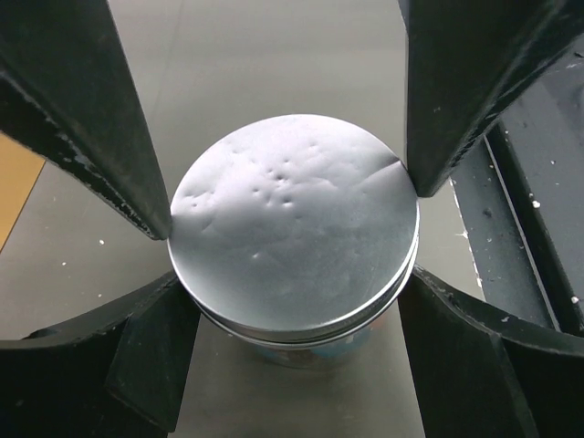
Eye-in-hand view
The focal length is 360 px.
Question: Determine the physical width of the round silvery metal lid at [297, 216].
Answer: 7.8 cm

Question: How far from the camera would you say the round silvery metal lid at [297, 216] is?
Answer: 11.1 cm

